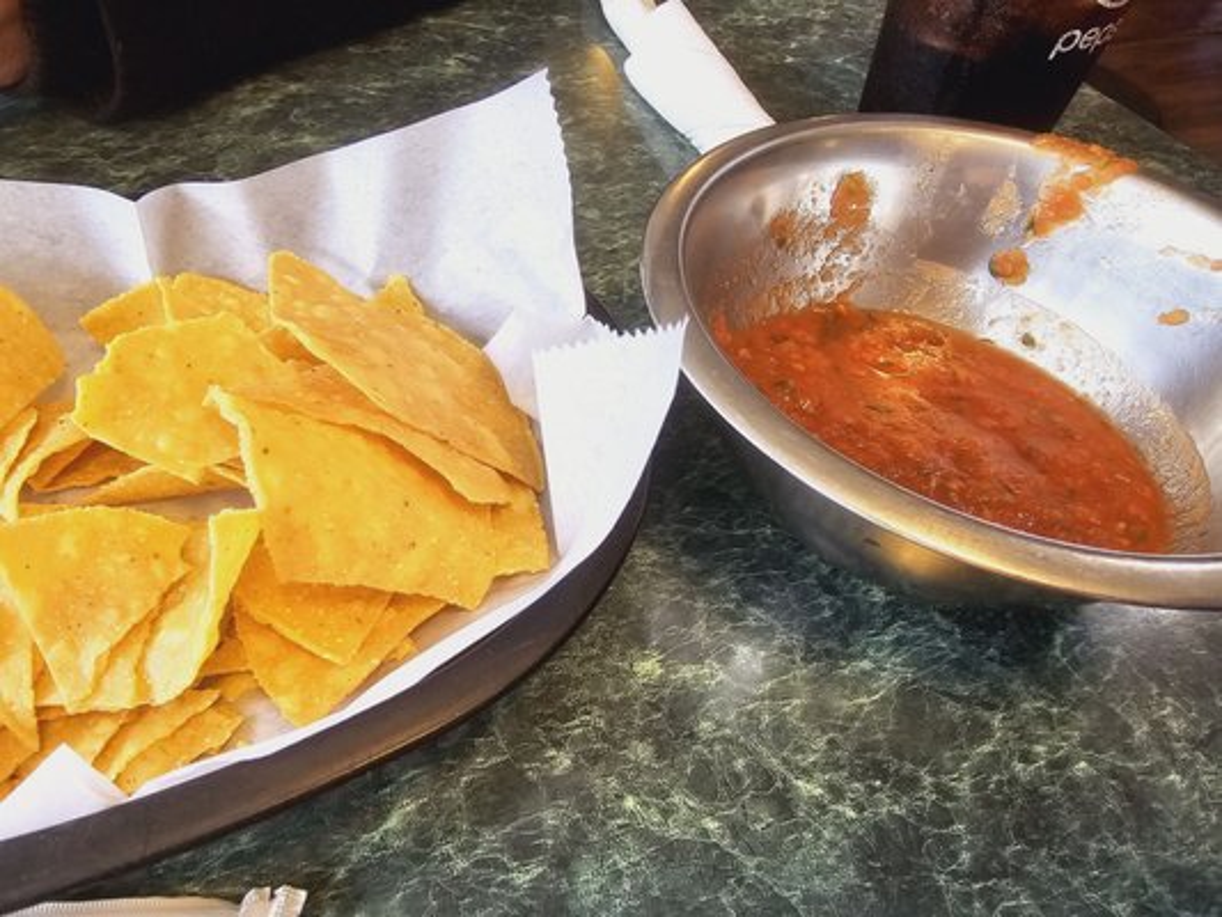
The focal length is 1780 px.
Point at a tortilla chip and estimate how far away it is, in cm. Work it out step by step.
Pixel: (358, 510)
Edges: (214, 395), (489, 583)
Apparent size = √((489 - 214)² + (583 - 395)²) = 333 px
Real size ≈ 7.0 cm
Depth = focal length · real size / apparent size = 1780 · 7.0 / 333 = 37.4 cm
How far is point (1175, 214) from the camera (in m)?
0.468
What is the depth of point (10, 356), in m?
0.402
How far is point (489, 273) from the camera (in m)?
0.447
